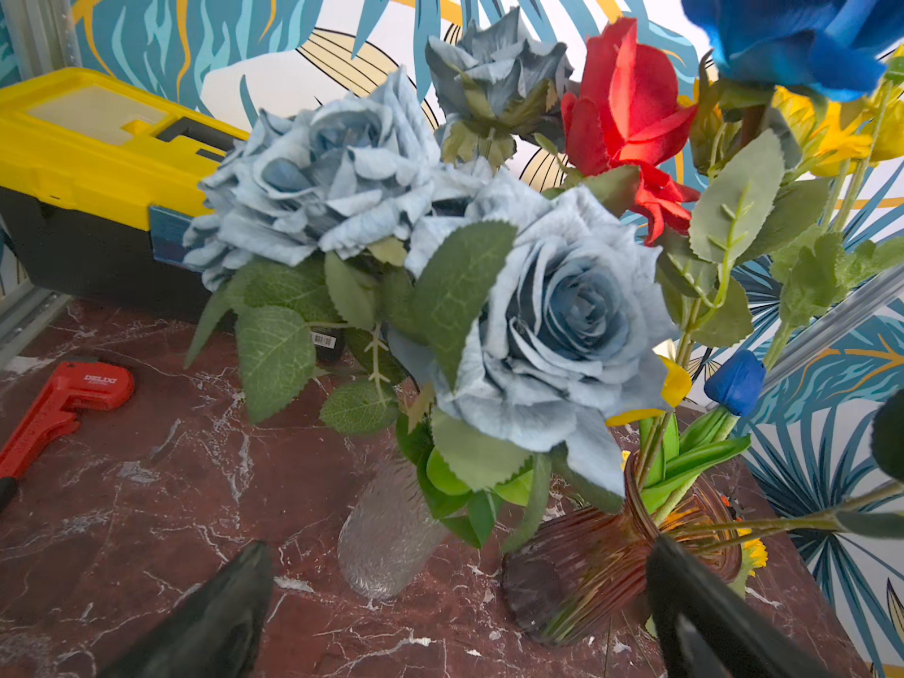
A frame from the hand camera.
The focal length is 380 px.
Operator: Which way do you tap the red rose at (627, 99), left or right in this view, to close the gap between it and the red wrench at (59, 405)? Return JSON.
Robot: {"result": "left"}
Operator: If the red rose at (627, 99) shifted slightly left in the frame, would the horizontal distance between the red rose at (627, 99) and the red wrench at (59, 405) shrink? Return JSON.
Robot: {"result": "yes"}
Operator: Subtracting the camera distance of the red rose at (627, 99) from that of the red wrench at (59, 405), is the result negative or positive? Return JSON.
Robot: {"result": "positive"}
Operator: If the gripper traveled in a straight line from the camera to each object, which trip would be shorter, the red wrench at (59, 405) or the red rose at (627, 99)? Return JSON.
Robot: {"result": "the red rose"}
